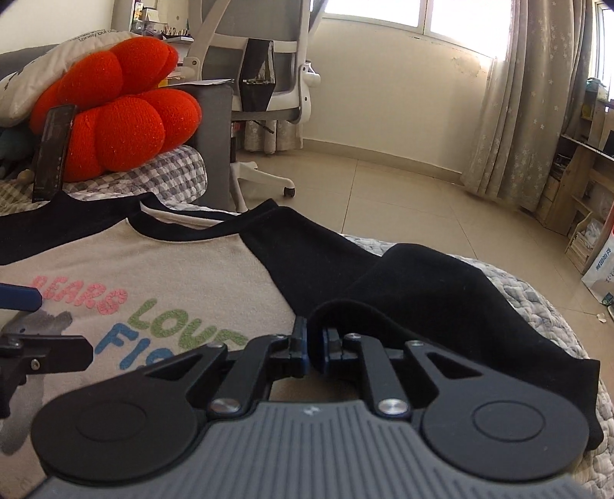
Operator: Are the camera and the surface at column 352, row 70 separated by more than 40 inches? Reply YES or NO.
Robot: YES
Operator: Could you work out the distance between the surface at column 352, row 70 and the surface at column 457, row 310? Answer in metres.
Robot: About 2.050 metres apart.
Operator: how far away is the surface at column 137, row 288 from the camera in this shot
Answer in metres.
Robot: 0.179 metres, roughly.
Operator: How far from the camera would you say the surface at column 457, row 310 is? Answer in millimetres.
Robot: The surface at column 457, row 310 sits about 167 millimetres away.
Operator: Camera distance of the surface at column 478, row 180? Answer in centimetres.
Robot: Around 167.0 centimetres.
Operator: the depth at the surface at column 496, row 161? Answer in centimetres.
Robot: Its depth is about 156.1 centimetres.
